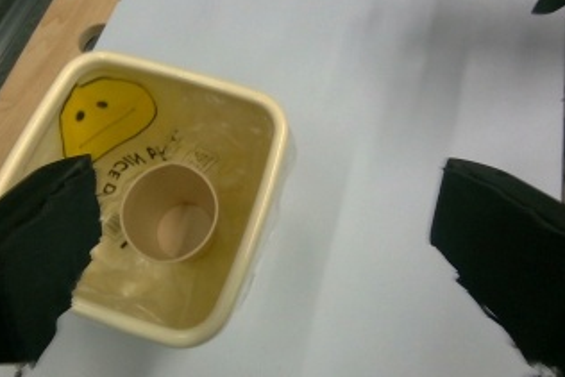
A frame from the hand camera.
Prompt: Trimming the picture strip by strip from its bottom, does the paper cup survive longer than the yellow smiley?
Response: no

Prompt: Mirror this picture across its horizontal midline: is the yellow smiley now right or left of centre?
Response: left

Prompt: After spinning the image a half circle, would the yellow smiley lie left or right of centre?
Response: right

